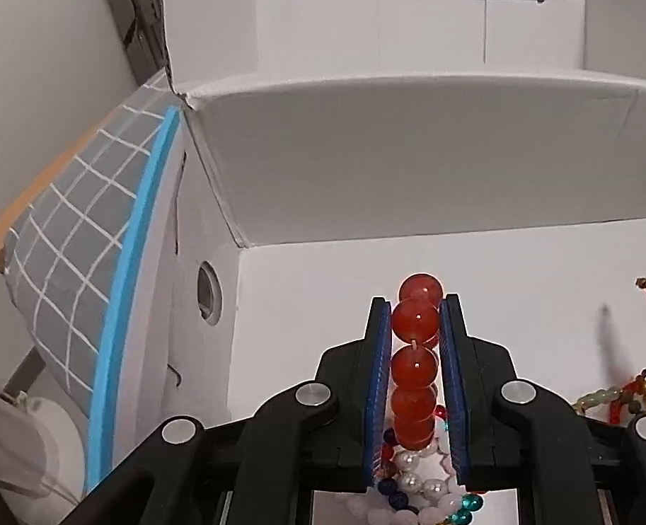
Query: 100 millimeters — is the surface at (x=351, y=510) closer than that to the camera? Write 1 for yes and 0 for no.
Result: 0
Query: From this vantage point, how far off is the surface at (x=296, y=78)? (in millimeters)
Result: Roughly 186 millimeters from the viewpoint.
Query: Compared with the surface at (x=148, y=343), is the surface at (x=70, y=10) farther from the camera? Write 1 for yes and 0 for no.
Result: 1
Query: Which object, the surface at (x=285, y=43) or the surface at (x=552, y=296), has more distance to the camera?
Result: the surface at (x=285, y=43)
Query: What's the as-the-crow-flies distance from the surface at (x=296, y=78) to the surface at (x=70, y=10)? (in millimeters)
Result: approx 686 millimeters
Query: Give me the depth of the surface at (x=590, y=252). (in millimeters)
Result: Roughly 254 millimeters from the viewpoint.
